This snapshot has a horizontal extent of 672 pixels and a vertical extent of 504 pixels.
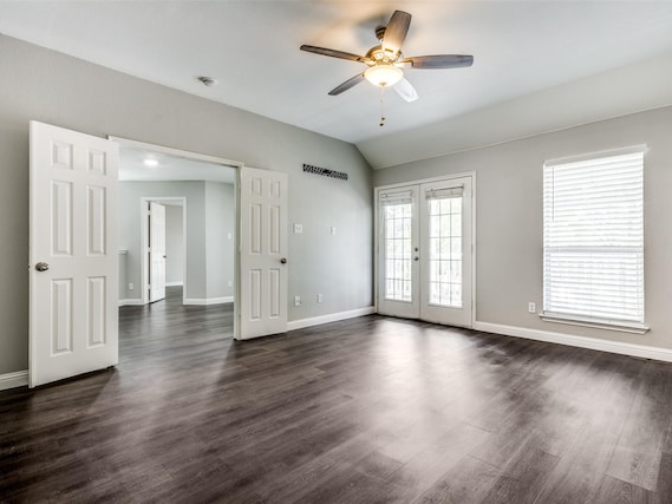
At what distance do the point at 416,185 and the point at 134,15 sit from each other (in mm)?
4101

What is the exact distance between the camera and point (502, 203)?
4574 mm

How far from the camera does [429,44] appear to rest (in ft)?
9.50

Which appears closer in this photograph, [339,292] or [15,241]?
[15,241]

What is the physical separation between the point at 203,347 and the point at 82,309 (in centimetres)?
133

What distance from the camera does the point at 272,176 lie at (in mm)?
4660

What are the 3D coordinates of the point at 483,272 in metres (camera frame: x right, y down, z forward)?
(2.10, 0.28, 4.76)

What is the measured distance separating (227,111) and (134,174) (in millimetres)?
3881

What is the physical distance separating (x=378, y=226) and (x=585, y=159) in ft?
10.4

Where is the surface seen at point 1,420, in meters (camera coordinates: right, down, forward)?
(-2.21, 1.12, 2.37)

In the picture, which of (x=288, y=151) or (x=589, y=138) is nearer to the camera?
(x=589, y=138)

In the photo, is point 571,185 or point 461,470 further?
point 571,185

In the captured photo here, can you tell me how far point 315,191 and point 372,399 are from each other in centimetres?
344

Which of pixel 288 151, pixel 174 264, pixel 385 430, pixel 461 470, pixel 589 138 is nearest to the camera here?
pixel 461 470

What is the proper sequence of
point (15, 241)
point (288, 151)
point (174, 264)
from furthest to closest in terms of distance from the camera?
point (174, 264), point (288, 151), point (15, 241)

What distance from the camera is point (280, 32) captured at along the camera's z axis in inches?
111

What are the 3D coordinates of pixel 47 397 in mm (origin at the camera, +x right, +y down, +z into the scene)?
(-2230, 1128, 2761)

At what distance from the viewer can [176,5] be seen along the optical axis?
99.8 inches

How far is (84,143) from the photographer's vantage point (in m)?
3.22

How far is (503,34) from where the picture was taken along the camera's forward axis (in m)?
2.74

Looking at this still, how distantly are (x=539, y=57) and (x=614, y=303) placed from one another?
2740 millimetres

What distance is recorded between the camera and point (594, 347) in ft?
12.4

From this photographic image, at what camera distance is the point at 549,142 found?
4139mm
